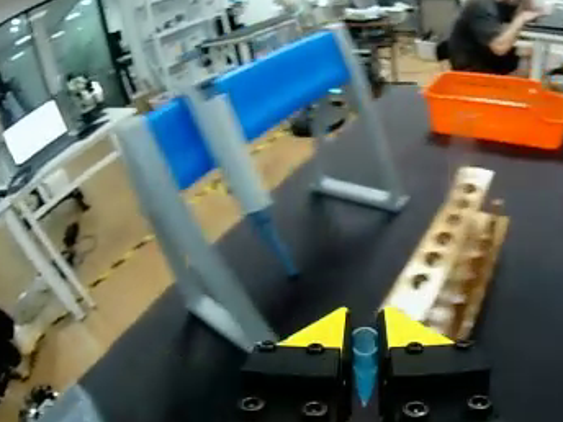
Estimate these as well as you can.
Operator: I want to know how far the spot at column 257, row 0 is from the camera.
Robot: Maybe 484.0cm.
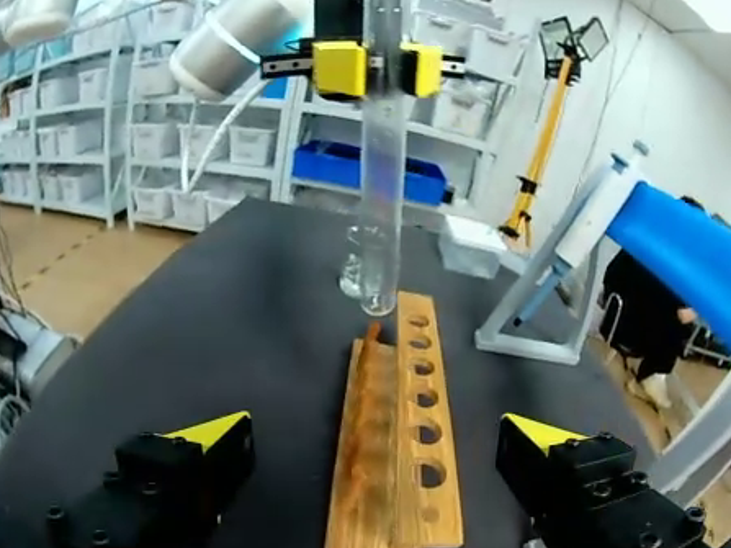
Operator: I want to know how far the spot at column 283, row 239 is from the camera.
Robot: Maybe 60.0cm.
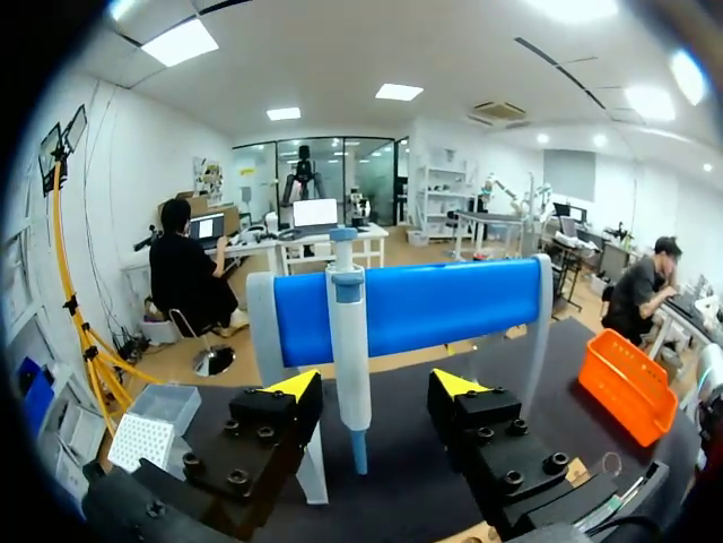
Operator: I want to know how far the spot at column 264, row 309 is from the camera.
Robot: Maybe 15.7cm.
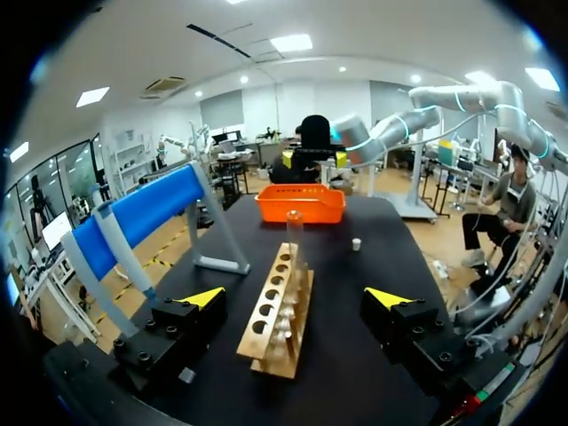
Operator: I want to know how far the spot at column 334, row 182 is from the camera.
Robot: Maybe 250.5cm.
